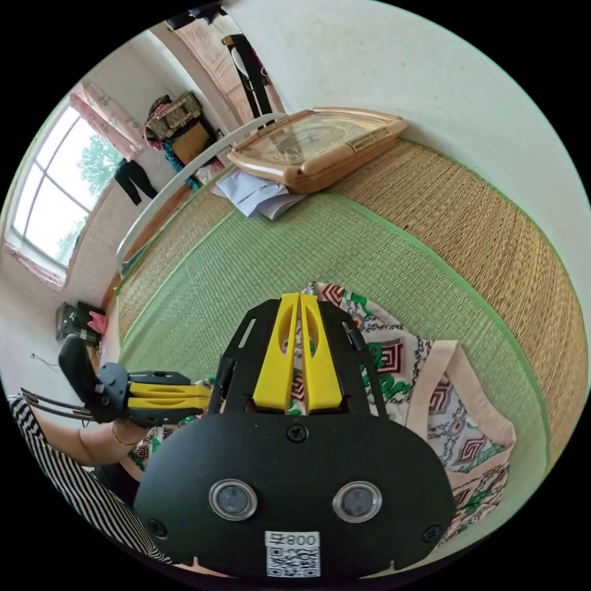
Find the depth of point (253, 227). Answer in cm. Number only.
34.5
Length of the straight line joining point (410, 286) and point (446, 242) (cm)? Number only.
10.6
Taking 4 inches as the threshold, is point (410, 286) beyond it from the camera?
Yes.
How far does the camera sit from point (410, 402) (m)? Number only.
0.160
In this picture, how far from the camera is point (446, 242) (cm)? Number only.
20.3
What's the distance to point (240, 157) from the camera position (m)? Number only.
0.357
